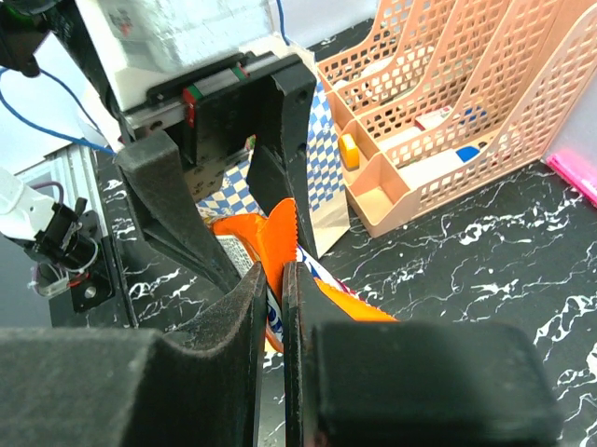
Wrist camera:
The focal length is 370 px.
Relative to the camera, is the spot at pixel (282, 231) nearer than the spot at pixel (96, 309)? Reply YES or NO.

YES

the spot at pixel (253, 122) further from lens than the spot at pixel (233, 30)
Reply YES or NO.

YES

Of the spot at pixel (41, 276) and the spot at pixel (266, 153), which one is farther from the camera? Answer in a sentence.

Depth comparison of the spot at pixel (266, 153) and the spot at pixel (41, 276): the farther is the spot at pixel (41, 276).

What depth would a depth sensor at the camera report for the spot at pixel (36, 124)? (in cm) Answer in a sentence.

In this image, the depth of the spot at pixel (36, 124) is roughly 74.0 centimetres.

